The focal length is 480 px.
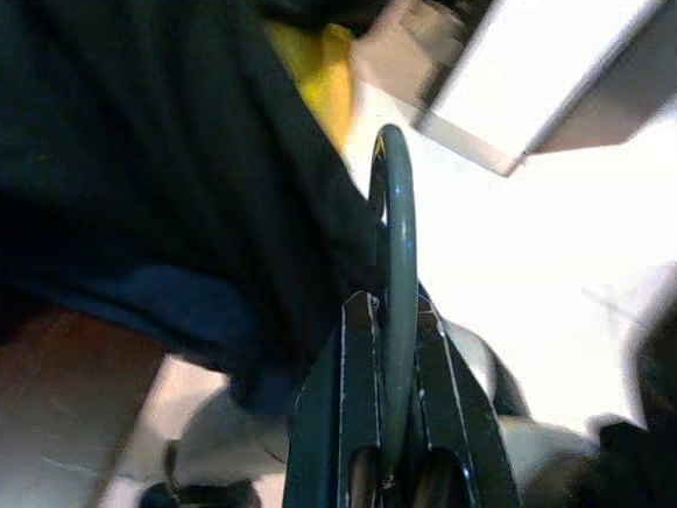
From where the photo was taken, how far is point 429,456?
67mm

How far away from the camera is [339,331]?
85mm

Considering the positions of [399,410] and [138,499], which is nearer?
[399,410]

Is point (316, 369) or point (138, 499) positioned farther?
point (138, 499)

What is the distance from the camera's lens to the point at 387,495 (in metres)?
0.072

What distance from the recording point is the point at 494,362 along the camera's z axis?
28.0 cm

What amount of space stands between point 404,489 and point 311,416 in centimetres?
1.8

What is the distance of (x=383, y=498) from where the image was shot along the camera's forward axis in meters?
0.071

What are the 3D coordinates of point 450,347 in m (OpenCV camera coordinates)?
(0.020, 0.017, 0.083)

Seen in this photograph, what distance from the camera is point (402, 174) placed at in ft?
0.255

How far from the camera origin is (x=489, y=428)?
70mm

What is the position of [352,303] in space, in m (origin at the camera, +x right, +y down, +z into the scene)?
(0.003, 0.010, 0.092)

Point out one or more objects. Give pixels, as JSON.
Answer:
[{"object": "thin dark curved hanger", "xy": [396, 200]}]

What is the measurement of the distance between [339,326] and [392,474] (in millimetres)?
26

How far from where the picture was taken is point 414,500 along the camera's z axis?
0.070 m

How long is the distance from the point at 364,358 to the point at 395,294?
14mm
